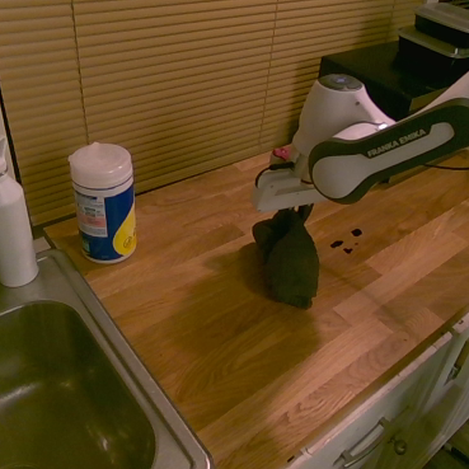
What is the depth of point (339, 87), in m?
0.771
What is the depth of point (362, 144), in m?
0.681
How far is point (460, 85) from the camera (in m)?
0.617
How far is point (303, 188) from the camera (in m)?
0.909
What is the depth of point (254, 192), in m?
0.896
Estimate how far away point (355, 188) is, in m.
0.707
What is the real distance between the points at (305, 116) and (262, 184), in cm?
14.1
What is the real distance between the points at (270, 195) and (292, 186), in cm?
4.6
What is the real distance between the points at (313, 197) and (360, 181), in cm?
24.1
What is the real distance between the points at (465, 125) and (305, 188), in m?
0.355
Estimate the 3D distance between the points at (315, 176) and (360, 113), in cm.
12.8
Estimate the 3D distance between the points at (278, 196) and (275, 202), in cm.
1.5
